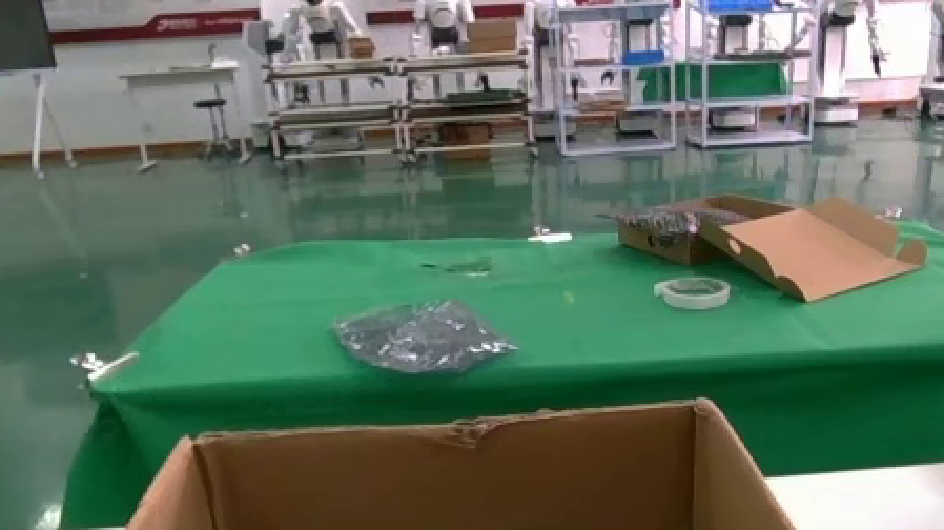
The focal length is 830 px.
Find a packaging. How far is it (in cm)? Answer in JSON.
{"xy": [823, 249], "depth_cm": 115.1}
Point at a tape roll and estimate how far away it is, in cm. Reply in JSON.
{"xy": [690, 295], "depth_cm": 106.5}
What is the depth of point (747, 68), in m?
6.28
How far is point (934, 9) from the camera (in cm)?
672.7
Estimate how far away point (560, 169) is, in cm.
593.2
